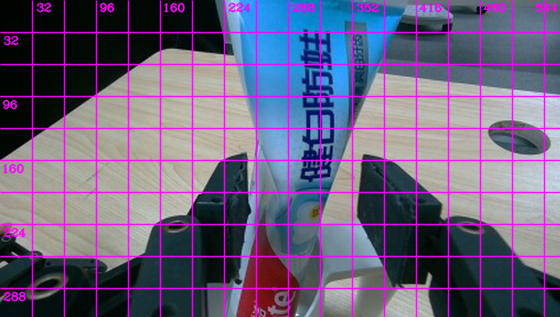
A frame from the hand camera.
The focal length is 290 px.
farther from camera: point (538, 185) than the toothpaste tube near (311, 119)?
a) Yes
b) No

a)

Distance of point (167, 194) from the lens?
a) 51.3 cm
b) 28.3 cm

b)

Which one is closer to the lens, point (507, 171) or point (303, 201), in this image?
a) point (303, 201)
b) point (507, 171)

a)

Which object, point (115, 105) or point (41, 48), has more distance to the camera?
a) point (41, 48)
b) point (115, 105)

a)

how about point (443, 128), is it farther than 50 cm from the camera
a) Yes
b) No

b)

